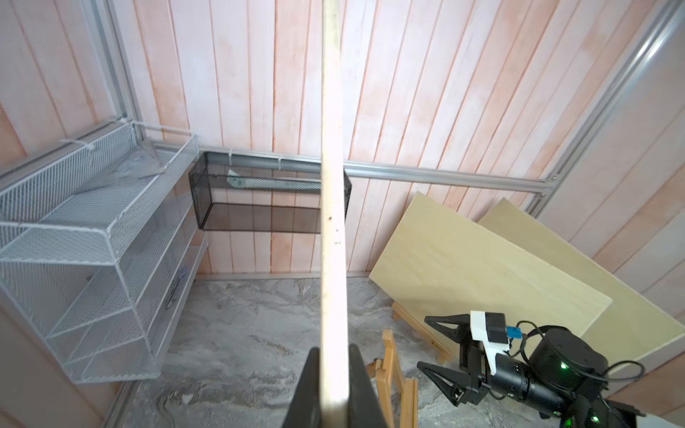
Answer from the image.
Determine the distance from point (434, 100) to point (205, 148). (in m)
My estimate is 0.56 m.

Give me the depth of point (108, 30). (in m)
Roughly 0.41 m.

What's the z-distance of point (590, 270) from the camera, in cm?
Depth: 55 cm.

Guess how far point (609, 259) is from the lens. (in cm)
That's 67 cm.

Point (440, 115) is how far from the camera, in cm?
Approximately 63 cm.

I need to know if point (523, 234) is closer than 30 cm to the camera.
no

